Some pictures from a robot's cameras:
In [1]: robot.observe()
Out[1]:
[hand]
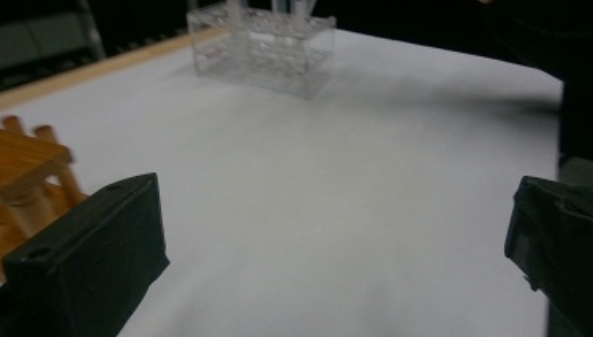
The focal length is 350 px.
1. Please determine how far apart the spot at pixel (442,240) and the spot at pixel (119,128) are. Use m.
0.308
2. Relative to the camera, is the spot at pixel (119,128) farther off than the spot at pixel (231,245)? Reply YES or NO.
YES
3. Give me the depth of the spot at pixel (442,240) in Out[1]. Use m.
0.232
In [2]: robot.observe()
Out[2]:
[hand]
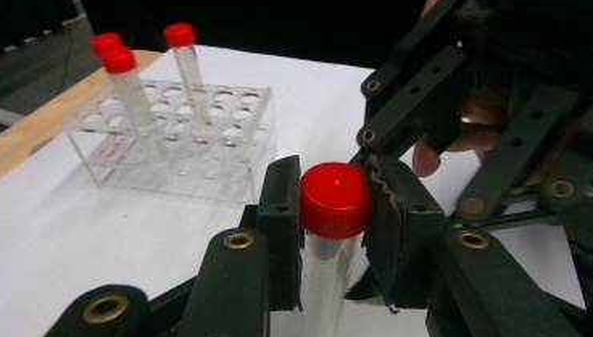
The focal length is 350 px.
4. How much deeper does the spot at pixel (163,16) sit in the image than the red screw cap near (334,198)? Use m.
1.272
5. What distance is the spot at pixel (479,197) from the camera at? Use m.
0.100
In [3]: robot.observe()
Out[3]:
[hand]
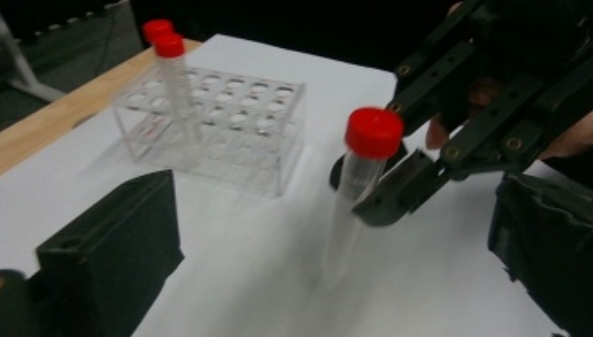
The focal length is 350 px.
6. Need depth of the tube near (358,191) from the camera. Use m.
0.149
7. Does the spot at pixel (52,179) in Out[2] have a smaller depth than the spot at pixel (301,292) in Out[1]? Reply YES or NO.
NO
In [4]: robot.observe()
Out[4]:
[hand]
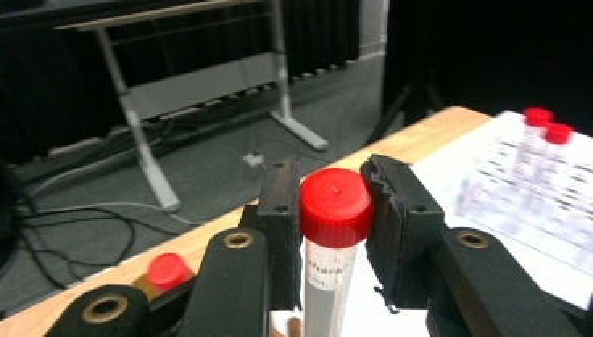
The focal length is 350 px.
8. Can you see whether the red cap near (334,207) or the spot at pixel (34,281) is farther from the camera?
spot at pixel (34,281)
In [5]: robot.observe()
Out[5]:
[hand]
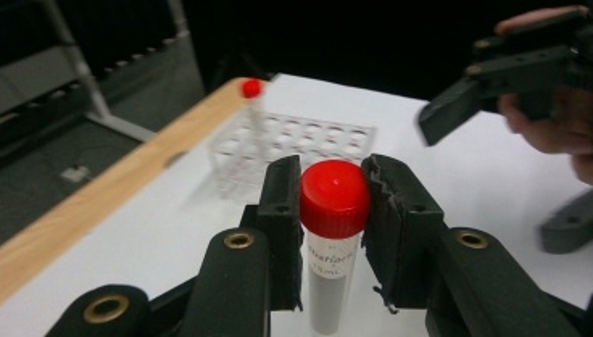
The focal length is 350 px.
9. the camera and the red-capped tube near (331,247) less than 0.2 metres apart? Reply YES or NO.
YES
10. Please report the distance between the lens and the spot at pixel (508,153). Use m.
0.420
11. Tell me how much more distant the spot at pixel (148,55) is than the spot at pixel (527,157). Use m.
1.975
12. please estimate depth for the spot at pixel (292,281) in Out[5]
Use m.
0.078
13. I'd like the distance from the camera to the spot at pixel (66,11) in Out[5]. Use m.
1.875
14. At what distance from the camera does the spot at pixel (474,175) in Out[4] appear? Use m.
0.360
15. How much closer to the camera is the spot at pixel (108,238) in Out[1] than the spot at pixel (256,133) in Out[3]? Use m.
0.212
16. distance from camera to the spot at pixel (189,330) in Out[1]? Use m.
0.183
